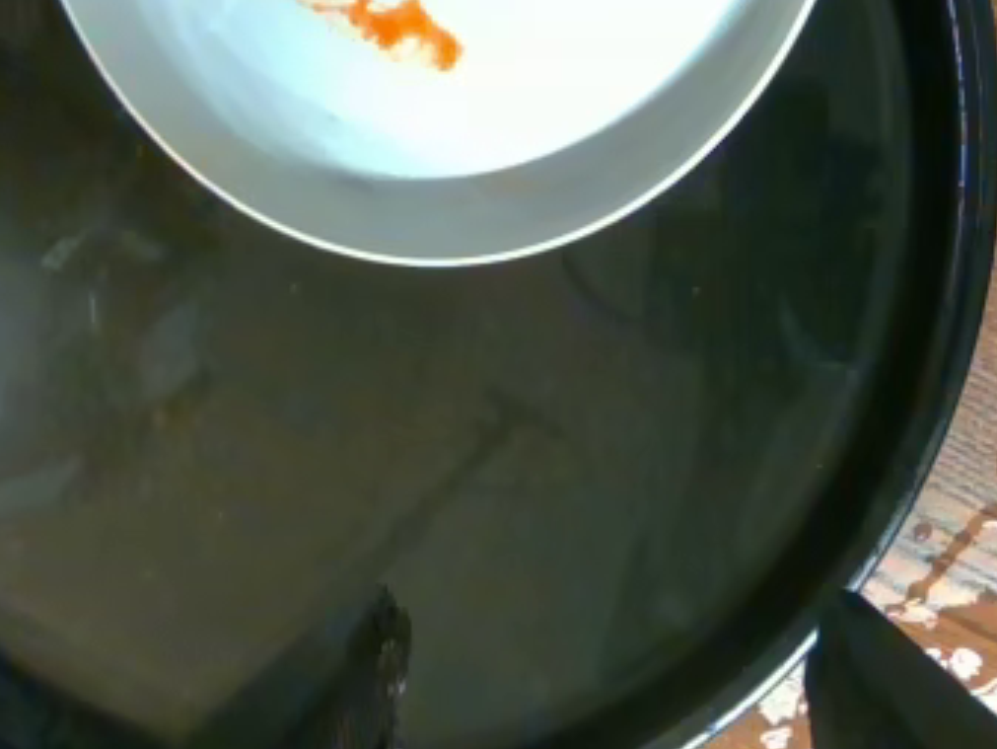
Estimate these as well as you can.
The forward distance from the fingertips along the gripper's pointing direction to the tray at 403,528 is 135 millimetres.
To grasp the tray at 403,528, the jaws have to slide left.
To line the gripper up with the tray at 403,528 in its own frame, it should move 54 millimetres to the left and 95 millimetres down.
